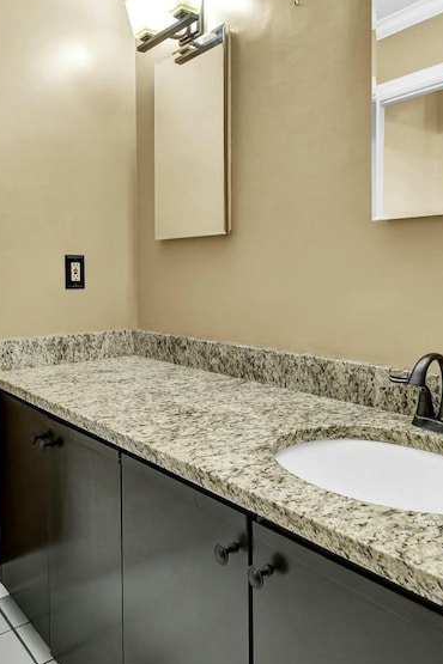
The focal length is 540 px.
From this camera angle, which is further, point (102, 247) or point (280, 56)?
point (102, 247)

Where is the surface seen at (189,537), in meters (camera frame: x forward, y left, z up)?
(0.99, 0.06, -0.36)

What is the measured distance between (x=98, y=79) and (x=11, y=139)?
0.44 m

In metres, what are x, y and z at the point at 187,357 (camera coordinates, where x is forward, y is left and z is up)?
(1.88, 0.12, -0.08)

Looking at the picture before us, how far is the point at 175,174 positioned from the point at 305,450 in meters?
1.17

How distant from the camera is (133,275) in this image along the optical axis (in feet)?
7.10

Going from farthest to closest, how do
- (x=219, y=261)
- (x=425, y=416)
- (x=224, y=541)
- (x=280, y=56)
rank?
(x=219, y=261) → (x=280, y=56) → (x=425, y=416) → (x=224, y=541)

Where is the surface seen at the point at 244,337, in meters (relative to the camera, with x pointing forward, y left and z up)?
(1.69, -0.07, -0.01)

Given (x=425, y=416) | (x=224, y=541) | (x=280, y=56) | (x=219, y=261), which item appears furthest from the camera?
(x=219, y=261)

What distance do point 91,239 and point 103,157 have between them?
32 centimetres

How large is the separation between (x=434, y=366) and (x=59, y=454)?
952mm

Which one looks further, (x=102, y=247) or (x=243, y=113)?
(x=102, y=247)

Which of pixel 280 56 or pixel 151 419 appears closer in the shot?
pixel 151 419

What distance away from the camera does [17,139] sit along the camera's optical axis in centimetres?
181

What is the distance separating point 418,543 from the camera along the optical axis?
2.17 ft

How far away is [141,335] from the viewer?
2.12 metres

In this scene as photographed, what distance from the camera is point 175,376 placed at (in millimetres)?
1698

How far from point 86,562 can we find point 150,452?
0.49 m

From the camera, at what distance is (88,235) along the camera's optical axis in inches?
79.3

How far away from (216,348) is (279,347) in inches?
9.9

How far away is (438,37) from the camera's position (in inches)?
43.8

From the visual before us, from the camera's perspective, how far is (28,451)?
5.29 ft

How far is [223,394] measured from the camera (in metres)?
1.45
